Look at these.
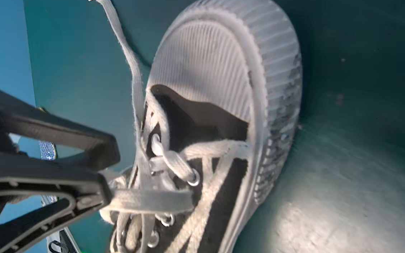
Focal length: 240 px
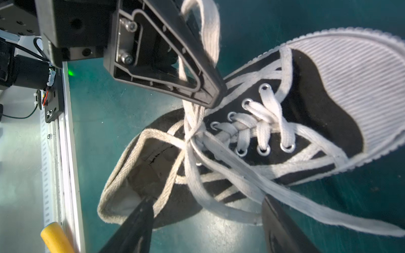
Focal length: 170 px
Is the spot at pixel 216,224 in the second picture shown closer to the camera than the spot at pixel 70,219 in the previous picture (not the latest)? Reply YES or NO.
NO

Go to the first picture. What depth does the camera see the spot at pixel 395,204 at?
11.6 cm

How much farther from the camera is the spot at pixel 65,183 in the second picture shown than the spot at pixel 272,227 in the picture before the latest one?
18.9 cm

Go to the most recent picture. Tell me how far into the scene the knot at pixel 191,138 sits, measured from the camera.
11.2 cm

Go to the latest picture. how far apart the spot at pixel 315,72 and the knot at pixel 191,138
9.1 cm

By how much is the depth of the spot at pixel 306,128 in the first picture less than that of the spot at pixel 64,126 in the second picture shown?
22.9 cm

